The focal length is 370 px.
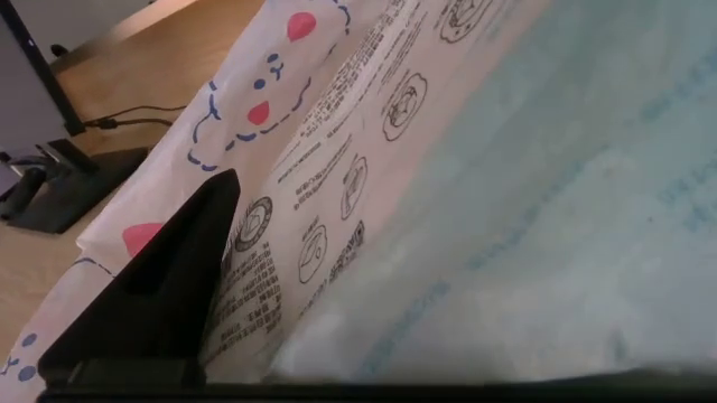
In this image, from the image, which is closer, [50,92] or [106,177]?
[50,92]

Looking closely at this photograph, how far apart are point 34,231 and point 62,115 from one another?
280 mm

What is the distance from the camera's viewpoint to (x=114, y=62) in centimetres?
62.7

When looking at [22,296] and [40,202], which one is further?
[40,202]

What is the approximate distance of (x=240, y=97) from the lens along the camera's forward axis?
0.148 m

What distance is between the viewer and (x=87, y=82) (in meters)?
0.697

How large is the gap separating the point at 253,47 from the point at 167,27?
1.576 ft

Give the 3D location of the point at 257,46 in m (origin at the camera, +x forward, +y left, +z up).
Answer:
(0.147, 0.041, 0.063)

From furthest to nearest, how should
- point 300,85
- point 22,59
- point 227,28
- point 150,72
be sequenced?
point 150,72
point 227,28
point 22,59
point 300,85

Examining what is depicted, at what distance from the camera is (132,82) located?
2.139 ft

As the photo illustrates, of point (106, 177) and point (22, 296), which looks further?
point (106, 177)

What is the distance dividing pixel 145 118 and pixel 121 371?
77.9 centimetres

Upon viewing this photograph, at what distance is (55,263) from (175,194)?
0.404 metres

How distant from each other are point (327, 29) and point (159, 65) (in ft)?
1.845

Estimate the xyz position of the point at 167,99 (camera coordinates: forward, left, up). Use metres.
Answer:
(0.658, 0.344, 0.188)

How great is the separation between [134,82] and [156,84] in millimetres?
50

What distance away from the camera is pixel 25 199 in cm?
66.0

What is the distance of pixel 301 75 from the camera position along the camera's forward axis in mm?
152

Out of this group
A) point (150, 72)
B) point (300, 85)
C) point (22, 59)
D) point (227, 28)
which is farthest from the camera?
point (150, 72)

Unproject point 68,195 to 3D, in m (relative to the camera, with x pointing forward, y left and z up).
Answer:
(0.580, 0.461, 0.013)

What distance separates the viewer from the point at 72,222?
0.502 m

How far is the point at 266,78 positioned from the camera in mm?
149

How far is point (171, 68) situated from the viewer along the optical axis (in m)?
0.592
